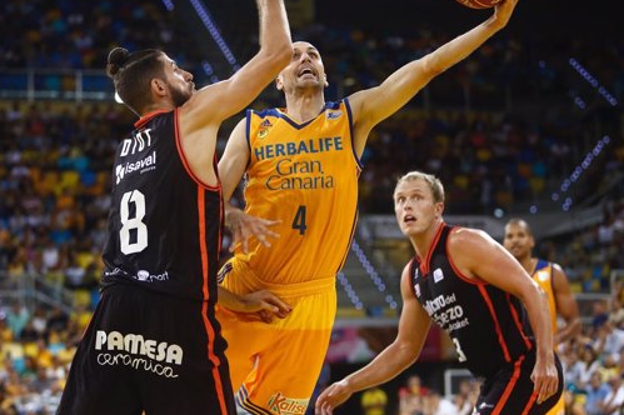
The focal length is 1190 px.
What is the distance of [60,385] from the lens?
50.1ft

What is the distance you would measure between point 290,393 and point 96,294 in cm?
1320

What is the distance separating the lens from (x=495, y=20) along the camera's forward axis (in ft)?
18.9

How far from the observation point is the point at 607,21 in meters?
29.2

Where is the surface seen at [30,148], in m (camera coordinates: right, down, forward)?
(-5.31, -1.12, 22.32)

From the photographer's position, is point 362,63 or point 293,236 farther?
point 362,63

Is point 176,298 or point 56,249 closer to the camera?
point 176,298

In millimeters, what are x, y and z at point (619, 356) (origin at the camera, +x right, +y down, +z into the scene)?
(3908, 1898, 15265)

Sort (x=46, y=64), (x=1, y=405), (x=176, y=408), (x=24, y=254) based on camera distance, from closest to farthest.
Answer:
1. (x=176, y=408)
2. (x=1, y=405)
3. (x=24, y=254)
4. (x=46, y=64)

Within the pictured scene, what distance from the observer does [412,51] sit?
28.0 metres

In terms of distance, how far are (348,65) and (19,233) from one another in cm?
949

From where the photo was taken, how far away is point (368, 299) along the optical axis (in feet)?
65.3

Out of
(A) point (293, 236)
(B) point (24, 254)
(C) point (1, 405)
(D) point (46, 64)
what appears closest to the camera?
(A) point (293, 236)

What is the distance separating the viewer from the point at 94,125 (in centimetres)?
2295

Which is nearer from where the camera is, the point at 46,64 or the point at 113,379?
the point at 113,379

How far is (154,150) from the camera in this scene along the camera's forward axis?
4.67m

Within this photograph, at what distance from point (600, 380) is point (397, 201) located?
895cm

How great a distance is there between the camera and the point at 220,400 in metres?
4.58

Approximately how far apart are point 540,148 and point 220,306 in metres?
20.8

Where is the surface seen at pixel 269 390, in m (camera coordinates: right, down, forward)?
(-0.21, 0.90, 5.86)

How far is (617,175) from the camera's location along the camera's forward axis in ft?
78.7

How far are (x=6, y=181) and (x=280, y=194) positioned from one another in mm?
16520

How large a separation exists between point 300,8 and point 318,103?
20.7m
